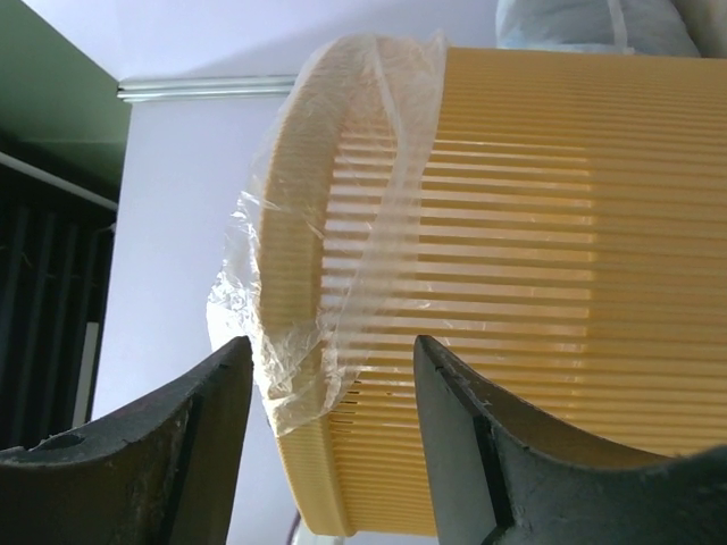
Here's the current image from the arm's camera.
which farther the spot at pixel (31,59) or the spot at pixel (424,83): The spot at pixel (31,59).
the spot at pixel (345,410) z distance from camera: 174 mm.
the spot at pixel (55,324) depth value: 2220 mm.
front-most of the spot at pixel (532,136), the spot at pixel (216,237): The spot at pixel (532,136).
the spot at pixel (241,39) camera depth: 849 mm.
